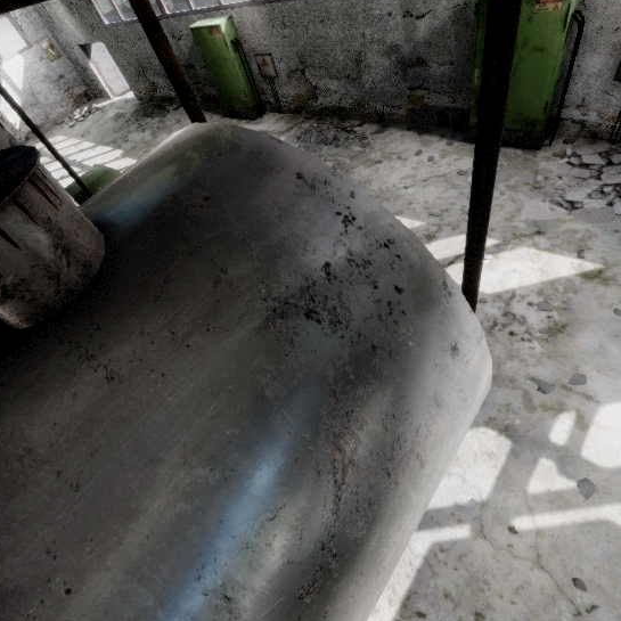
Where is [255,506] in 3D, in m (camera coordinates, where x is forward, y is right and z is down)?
(1.49, -0.23, 0.81)

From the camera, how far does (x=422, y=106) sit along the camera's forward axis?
27.1 ft

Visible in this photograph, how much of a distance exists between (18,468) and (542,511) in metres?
4.44

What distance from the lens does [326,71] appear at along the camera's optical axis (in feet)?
29.7

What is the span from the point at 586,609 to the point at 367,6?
32.0ft

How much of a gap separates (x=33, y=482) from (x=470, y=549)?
3.96 metres

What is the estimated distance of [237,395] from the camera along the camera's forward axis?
154cm

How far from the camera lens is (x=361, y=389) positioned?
1.76 metres

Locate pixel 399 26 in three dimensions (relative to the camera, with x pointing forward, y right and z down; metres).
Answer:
(7.33, 1.75, -5.63)

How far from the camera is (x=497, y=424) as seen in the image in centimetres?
433

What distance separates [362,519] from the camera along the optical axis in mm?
1764

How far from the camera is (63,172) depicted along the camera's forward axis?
12.9 metres

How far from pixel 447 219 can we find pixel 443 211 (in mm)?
232

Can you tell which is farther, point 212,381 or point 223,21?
point 223,21

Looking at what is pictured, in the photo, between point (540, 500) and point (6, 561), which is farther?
point (540, 500)

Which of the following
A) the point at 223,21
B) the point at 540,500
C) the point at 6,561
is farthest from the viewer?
the point at 223,21

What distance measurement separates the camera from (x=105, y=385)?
145 centimetres

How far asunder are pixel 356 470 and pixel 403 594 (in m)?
2.87

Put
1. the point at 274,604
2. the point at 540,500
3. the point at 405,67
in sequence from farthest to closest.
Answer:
the point at 405,67
the point at 540,500
the point at 274,604

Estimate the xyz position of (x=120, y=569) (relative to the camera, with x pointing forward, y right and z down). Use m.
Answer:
(1.28, -0.68, 0.93)

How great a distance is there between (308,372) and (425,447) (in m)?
0.90

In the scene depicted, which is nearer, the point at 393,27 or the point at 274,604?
the point at 274,604

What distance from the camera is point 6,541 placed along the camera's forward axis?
4.04 feet
